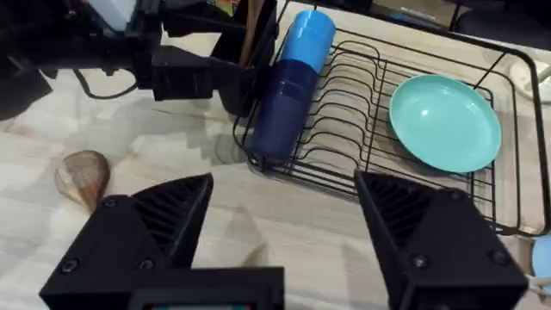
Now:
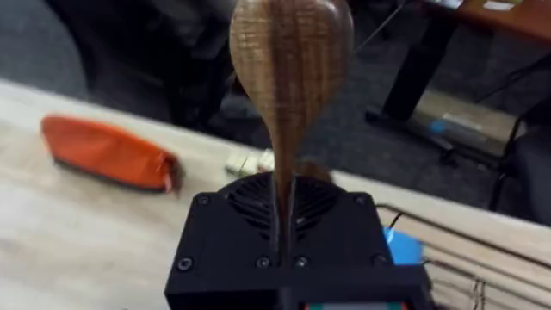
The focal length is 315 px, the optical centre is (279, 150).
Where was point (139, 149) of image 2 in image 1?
out of view
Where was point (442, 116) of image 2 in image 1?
[400, 8]
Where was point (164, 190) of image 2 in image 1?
hidden
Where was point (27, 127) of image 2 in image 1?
out of view
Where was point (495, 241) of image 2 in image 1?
[400, 40]
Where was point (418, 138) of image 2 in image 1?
hidden
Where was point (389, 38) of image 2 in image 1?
out of view
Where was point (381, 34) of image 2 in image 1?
out of view
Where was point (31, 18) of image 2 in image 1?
out of view
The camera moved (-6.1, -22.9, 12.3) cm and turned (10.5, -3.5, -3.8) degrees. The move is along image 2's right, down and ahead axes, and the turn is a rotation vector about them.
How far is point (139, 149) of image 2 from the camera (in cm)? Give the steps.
In image 1: out of view, so can't triangulate
Depth ≈ 47.4 cm
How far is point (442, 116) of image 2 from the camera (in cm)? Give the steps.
In image 1: (400, 8)
Lens distortion: small
Without the rotation = (400, 8) rotated by (-10.5, 3.5, 3.8) degrees = (422, 79)
Disparity in y = 79 - 116 = -37 px
Pixels from centre = 79 - 150 = -71 px
Depth = (focal length * move down - pixels from centre * move ahead) / disparity = (315 * (-22.9) - (-71) * 12.3) / (-37) = (-7213.5 - (-873.3)) / (-37) = -6340.2 / (-37) = 171.4 cm
